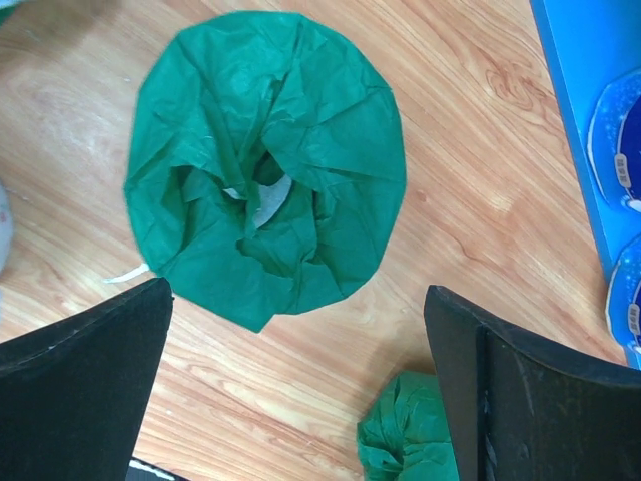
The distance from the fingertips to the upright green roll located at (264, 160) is 0.052 metres.
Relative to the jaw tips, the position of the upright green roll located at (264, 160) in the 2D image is higher.
